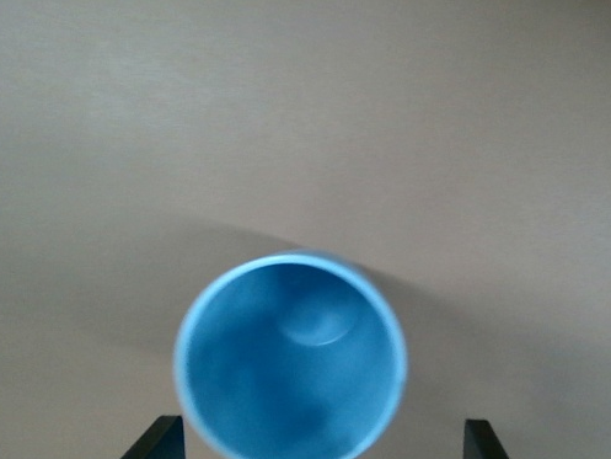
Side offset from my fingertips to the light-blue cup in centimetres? left 2.4
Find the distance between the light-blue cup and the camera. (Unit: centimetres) 24.3
